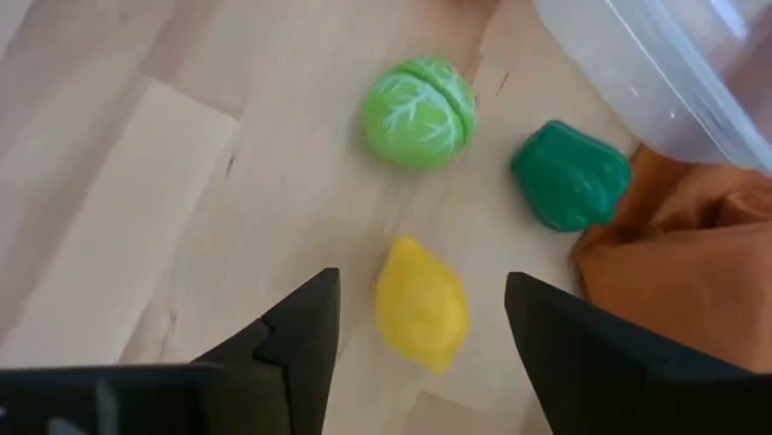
Which of left or right would make the claim 'the dark green pepper-shaped toy near (569, 175) isn't on the gripper's ___' the truth, judging by the camera view?
[a] right
[b] left
b

Turn the picture a quarter turn counterclockwise: would the small yellow lemon-shaped toy near (421, 303) be above or below the dark green pepper-shaped toy near (569, 175)?
[a] above
[b] below
b

Treating the picture as a map oriented with north at the top, which is further south: the small yellow lemon-shaped toy near (421, 303) or the dark green pepper-shaped toy near (569, 175)?
[a] the small yellow lemon-shaped toy
[b] the dark green pepper-shaped toy
a

